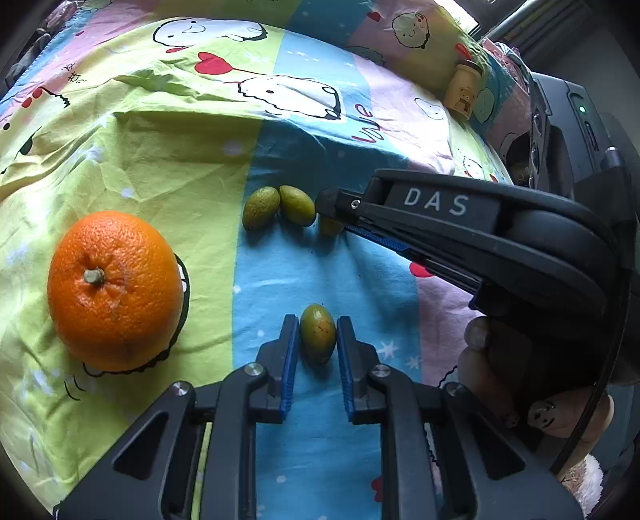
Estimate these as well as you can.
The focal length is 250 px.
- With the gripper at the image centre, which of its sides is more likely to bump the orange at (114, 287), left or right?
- Left.
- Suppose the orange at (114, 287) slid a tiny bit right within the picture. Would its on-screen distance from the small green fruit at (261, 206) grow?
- No.
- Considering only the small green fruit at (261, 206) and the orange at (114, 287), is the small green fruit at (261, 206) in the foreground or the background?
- The background.
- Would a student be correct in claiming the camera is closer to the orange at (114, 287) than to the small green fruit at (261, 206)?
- Yes.
